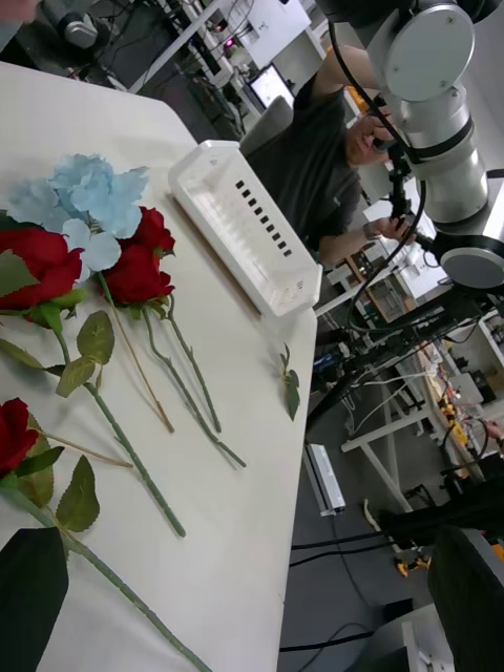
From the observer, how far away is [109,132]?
70.1cm

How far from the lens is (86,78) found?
2.101 meters

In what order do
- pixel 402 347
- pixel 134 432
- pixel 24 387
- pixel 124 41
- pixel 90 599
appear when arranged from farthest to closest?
pixel 124 41, pixel 402 347, pixel 134 432, pixel 24 387, pixel 90 599

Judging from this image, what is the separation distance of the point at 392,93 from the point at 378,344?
813mm

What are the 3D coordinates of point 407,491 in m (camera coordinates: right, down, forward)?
(1.433, 1.416, 3.711)

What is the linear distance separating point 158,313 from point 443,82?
39.8 cm

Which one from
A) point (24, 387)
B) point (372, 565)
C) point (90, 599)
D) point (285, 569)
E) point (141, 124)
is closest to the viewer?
point (90, 599)

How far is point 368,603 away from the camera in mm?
2255

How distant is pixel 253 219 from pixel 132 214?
627mm

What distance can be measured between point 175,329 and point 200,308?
105 millimetres

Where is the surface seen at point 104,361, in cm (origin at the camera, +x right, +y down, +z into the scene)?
(-13.0, 2.3, 36.7)

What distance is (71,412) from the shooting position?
0.364 m

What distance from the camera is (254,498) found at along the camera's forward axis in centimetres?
52.5

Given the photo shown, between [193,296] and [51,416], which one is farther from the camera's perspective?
[193,296]

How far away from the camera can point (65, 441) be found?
34.0 cm

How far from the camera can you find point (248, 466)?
1.798 feet

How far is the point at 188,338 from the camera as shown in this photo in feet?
1.913

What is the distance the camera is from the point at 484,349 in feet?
11.564

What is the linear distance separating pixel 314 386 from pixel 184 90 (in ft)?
14.106

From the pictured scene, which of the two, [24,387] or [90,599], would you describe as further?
[24,387]

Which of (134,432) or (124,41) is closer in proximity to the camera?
(134,432)

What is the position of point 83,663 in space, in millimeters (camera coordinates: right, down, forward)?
(-111, 220, 273)

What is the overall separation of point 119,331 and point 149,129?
0.594 m
